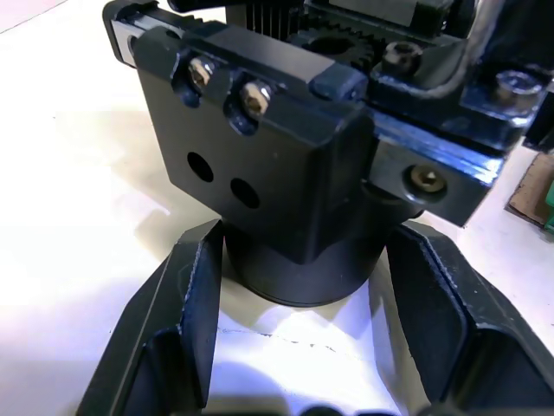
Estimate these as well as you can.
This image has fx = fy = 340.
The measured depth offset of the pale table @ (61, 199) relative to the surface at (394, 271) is 3.2 centimetres.
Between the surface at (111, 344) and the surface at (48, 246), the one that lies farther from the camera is the surface at (48, 246).
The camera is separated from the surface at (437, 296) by 6.5 centimetres.
